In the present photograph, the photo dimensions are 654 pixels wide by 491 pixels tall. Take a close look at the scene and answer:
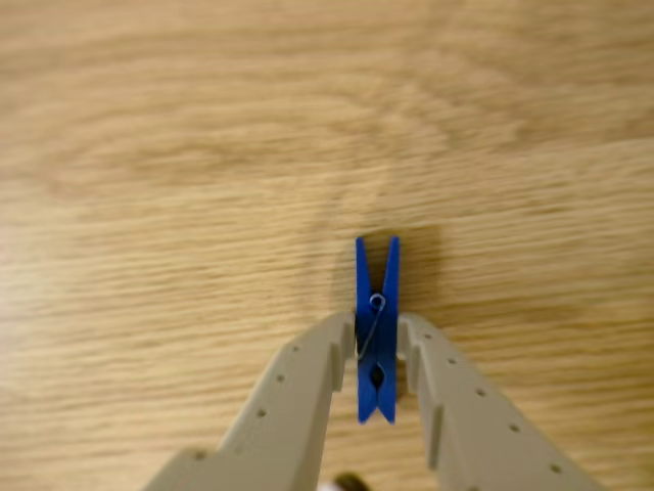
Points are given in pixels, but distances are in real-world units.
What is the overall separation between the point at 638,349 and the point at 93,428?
195 millimetres

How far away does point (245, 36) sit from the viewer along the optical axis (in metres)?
0.120

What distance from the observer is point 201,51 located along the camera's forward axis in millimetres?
121

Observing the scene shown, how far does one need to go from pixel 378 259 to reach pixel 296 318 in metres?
0.030

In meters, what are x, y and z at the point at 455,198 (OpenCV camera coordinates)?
(0.038, -0.009, 0.124)

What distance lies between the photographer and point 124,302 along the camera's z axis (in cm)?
13.3

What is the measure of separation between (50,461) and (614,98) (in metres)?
0.243

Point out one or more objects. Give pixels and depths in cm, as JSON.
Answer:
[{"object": "table", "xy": [153, 205], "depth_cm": 13.0}, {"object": "peg", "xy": [376, 326], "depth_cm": 12.5}]

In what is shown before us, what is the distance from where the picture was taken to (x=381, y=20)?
11.9 centimetres

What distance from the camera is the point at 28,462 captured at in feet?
0.468

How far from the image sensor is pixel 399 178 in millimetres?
125

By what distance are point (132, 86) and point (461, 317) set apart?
11.8cm

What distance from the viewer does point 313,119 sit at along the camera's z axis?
0.405 feet

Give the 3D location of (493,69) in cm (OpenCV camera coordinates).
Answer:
(5.0, -4.6, 11.9)

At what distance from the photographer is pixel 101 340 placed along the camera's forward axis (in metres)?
0.136
